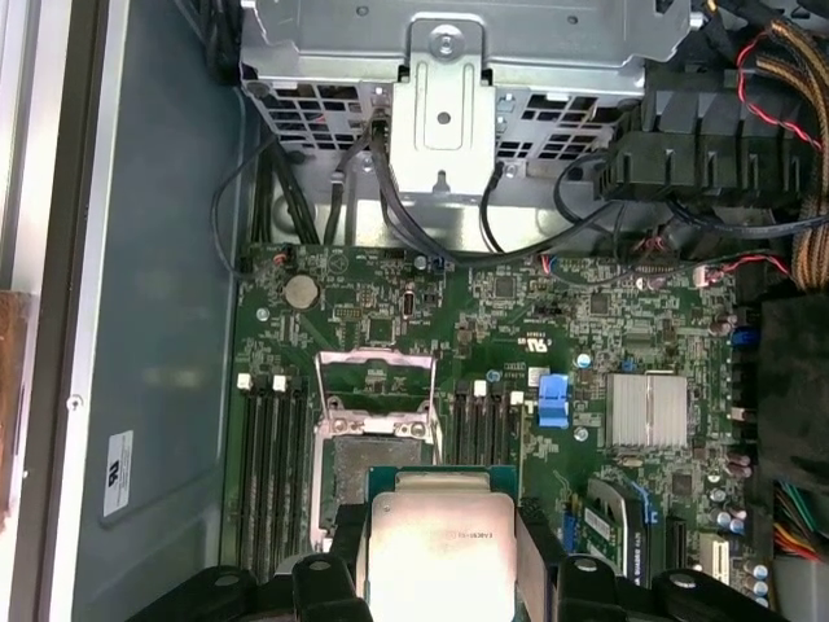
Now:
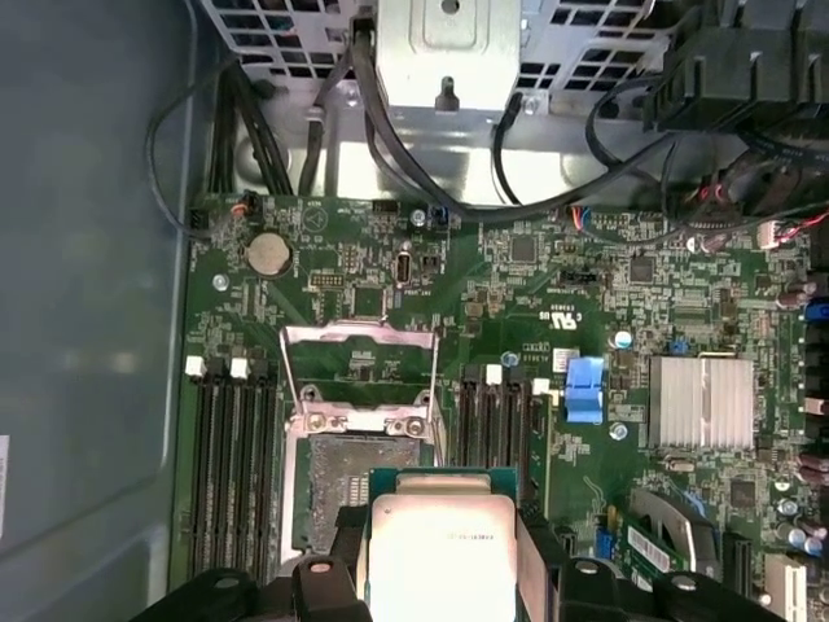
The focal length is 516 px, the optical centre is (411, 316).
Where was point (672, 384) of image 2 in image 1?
[623, 396]
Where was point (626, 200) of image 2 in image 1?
[589, 246]
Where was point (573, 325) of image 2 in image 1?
[544, 349]
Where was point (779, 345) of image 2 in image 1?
[710, 364]
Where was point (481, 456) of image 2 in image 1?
[470, 454]
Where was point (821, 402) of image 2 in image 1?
[743, 410]
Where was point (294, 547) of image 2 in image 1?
[321, 527]
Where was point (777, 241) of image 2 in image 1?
[707, 281]
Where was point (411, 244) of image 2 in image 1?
[414, 284]
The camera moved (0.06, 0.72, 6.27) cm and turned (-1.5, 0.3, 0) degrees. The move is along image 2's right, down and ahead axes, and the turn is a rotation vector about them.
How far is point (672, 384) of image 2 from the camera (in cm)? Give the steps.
In image 1: (623, 396)
Lens distortion: small
With the camera's turn undone = (623, 396) rotated by (1.5, -0.3, 0) degrees = (619, 382)
Shift in x = 619 - 672 = -53 px
Pixels from centre = 619 - 411 = 208 px
Depth = (focal length * move right - pixels from centre * move ahead) / shift = (516 * 0.06 - 208 * 6.27) / (-53) = (30.96 - 1304.16) / (-53) = -1273.2 / (-53) = 24.0 cm
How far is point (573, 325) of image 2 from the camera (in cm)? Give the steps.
In image 1: (544, 349)
Lens distortion: small
With the camera's turn undone = (544, 349) rotated by (1.5, -0.3, 0) degrees = (541, 335)
Shift in x = 541 - 573 = -32 px
Pixels from centre = 541 - 411 = 130 px
Depth = (focal length * move right - pixels from centre * move ahead) / shift = (516 * 0.06 - 130 * 6.27) / (-32) = (30.96 - 815.1) / (-32) = -784.14 / (-32) = 24.5 cm
